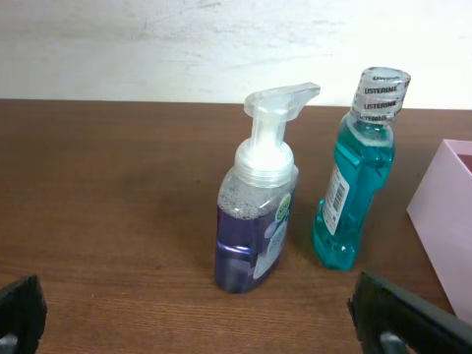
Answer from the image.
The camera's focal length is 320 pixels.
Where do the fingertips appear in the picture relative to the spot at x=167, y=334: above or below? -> above
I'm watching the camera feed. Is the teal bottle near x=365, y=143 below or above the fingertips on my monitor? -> above
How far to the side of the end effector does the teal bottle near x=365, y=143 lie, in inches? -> right by 4.7in
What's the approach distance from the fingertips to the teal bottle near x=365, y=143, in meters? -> 0.149m
